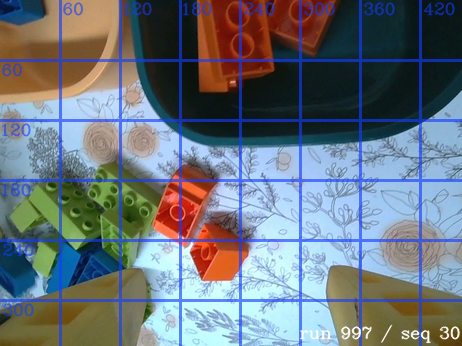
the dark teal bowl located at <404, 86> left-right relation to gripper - right
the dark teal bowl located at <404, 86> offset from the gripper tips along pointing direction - 10 cm
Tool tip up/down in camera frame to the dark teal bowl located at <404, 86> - up
